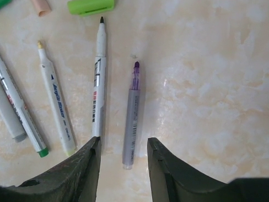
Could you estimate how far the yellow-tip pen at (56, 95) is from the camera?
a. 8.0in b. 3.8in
a
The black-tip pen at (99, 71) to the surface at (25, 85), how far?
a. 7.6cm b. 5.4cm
a
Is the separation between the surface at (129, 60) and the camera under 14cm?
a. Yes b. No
b
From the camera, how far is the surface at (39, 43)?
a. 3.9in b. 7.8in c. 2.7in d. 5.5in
b
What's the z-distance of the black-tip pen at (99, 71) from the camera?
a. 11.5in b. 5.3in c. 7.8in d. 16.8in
c
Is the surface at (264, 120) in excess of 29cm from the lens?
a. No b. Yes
a
